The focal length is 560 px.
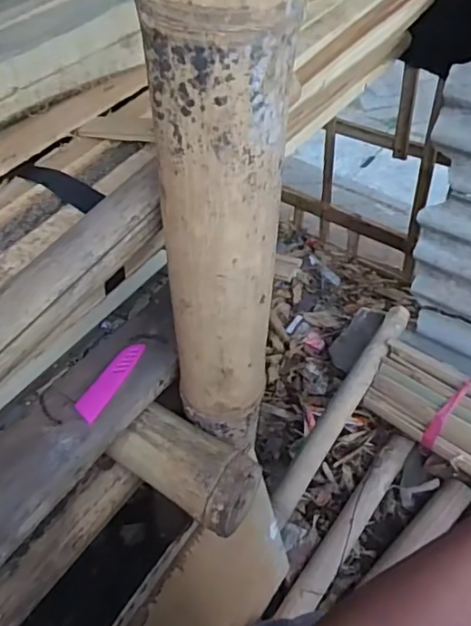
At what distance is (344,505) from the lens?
101.7cm

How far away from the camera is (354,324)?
4.038 feet

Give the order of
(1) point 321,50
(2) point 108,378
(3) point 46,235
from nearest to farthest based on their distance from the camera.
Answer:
(3) point 46,235
(2) point 108,378
(1) point 321,50

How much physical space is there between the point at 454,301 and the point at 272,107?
0.87 m

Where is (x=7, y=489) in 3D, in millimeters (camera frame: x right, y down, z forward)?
(-194, 151, 470)

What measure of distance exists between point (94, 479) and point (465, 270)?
30.36 inches

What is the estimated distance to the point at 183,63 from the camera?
0.29 m

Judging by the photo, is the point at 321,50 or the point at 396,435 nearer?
the point at 321,50

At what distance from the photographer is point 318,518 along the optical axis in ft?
3.31

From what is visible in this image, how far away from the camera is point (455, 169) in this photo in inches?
38.62

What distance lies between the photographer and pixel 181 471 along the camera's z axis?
1.738ft

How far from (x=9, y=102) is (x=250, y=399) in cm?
33.2

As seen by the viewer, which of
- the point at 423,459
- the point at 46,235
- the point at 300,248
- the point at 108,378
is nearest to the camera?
the point at 46,235

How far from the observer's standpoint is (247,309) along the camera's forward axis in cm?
44.4

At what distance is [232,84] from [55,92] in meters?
0.22

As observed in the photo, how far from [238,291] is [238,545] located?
412mm

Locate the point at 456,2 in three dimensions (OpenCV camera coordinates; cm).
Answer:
(35.9, -50.4, 92.4)

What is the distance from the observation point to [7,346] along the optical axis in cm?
35.4

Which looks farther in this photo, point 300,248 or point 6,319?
point 300,248

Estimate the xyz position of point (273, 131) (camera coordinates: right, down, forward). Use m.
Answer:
(0.023, -0.109, 0.338)

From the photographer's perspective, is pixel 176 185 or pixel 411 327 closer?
pixel 176 185

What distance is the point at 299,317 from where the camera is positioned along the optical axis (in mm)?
1341

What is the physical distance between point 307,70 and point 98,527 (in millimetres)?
550
